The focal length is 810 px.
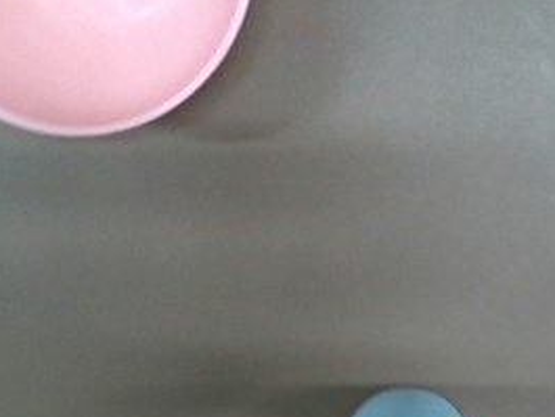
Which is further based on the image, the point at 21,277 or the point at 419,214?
the point at 21,277

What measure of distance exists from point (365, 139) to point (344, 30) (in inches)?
1.75

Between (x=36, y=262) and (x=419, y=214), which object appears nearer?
(x=419, y=214)

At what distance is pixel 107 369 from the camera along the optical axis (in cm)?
38.0

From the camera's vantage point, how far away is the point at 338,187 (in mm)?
352

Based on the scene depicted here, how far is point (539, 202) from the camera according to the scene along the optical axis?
0.337m

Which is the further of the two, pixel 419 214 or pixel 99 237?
pixel 99 237

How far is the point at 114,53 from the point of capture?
0.350 m

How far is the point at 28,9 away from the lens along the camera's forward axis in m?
0.351

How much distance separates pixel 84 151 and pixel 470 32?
0.170 metres

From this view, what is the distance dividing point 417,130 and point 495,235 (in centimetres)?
5.5

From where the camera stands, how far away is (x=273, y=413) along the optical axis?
0.369m

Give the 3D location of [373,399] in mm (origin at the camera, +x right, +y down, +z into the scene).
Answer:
(42, 84, 353)

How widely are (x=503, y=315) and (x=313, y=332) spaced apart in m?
0.085

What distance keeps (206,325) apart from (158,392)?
40mm

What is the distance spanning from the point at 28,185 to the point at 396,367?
0.177m

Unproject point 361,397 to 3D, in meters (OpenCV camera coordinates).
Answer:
(0.037, 0.085, 0.361)

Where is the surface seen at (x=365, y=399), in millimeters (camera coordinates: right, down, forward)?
(39, 86, 361)

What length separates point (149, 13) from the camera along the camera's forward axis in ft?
1.148

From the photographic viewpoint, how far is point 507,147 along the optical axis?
1.104 ft

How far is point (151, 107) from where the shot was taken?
1.057ft
